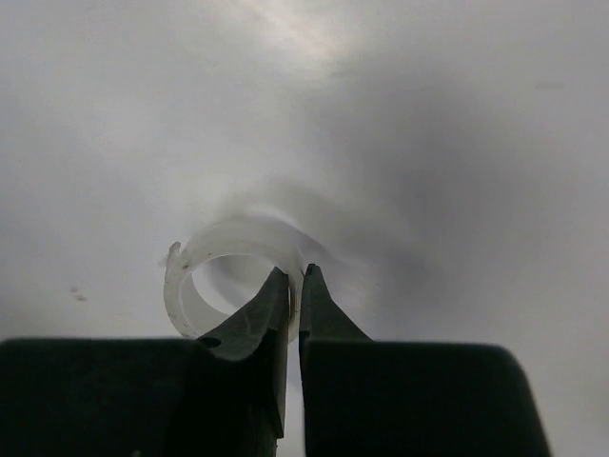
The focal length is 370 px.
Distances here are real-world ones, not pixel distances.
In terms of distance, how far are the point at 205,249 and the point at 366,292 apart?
7.3 cm

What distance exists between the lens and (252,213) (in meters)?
0.159

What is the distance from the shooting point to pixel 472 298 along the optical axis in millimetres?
164

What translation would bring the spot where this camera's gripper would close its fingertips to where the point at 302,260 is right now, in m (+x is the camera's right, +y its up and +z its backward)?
(0.001, 0.004, -0.014)

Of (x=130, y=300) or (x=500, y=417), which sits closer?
(x=500, y=417)

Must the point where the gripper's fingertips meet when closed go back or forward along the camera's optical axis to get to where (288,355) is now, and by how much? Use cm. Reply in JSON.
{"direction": "back", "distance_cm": 10.9}

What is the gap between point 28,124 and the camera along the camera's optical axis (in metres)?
0.154

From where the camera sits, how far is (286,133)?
147 millimetres

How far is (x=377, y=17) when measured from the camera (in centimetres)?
13.1

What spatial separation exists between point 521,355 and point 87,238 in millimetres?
208

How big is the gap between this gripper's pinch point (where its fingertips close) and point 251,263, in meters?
0.027

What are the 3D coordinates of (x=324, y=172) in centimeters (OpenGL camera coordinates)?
(0.5, 2.1, -15.1)

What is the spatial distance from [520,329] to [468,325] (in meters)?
0.023

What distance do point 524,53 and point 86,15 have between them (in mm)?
161

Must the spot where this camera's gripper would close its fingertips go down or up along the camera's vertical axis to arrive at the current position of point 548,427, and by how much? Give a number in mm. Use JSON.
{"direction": "down", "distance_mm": 81}

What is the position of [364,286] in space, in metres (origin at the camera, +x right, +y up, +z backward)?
(0.023, -0.027, -0.166)

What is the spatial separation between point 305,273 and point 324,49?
0.082m

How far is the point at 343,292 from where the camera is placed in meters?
0.168

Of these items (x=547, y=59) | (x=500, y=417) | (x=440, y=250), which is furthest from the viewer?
(x=440, y=250)

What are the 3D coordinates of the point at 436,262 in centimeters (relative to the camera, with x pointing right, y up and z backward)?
(5.3, -1.6, -16.0)

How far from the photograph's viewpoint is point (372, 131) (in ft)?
0.473

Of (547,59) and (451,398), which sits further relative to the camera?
(547,59)

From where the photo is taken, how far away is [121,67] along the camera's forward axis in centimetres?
14.4

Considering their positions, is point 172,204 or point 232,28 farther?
point 172,204

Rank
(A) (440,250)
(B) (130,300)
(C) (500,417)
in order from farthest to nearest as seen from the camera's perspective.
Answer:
1. (B) (130,300)
2. (A) (440,250)
3. (C) (500,417)

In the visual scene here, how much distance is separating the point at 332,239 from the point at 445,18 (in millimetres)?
92

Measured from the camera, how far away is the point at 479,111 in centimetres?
13.9
